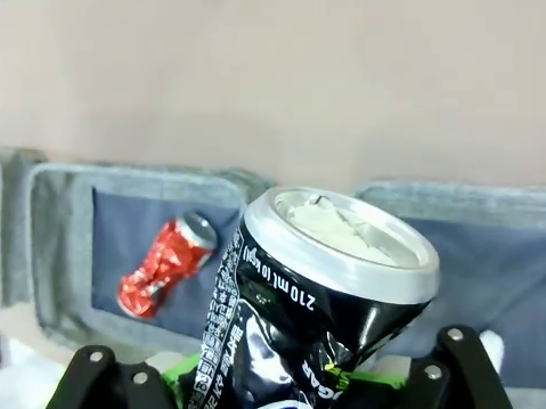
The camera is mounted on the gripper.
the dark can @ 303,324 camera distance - 8.8 cm
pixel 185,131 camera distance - 45.2 cm
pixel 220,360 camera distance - 9.7 cm
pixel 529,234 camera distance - 32.7 cm
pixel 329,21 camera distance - 39.0 cm
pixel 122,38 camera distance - 47.9 cm
